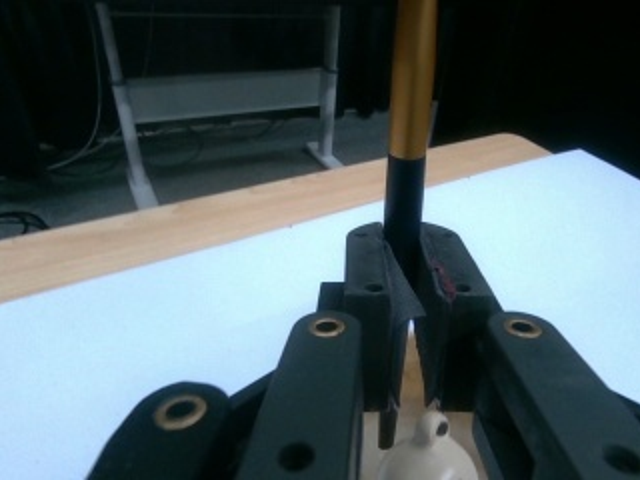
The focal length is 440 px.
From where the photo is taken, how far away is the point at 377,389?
3.01 inches

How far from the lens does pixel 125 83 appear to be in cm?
140.5

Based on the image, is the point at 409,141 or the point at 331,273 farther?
the point at 331,273

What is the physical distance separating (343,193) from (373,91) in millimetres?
1926

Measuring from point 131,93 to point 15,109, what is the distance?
0.318 meters

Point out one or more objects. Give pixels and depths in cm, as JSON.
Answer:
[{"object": "stem", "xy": [403, 205], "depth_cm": 8.9}]

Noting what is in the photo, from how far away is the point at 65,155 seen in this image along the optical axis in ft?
5.481

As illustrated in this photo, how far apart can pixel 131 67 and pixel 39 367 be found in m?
1.394

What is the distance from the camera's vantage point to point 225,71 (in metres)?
1.561

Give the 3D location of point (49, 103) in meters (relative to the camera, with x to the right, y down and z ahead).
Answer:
(-0.862, -0.439, 1.459)

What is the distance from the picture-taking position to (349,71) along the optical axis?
203.5 centimetres

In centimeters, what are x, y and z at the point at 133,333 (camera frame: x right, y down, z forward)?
(-11.0, 5.5, 26.6)

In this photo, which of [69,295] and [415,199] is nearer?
[415,199]

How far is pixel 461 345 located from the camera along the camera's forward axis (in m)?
0.073

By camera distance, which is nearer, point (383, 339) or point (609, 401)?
point (609, 401)

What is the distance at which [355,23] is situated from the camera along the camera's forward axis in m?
1.907

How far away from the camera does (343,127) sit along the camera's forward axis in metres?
2.265

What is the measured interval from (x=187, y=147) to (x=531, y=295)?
182.8 cm
